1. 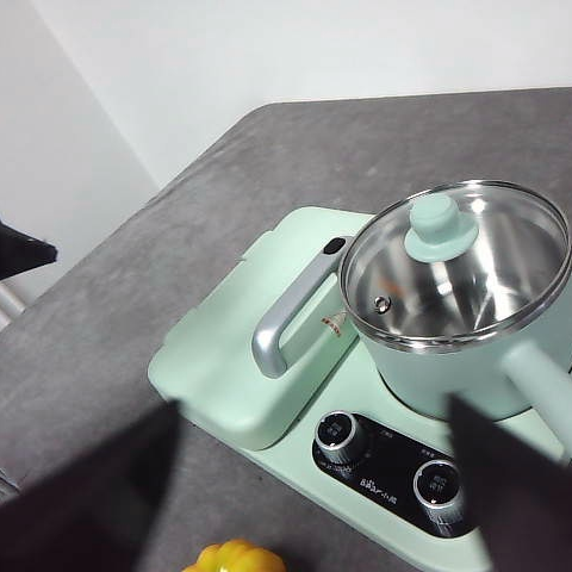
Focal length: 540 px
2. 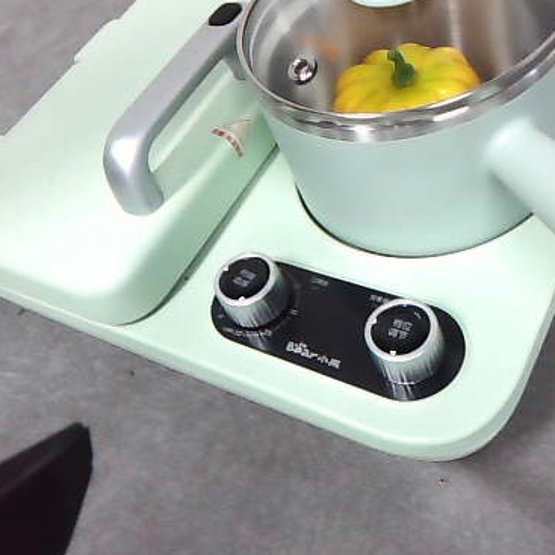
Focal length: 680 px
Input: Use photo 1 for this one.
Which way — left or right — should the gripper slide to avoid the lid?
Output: left
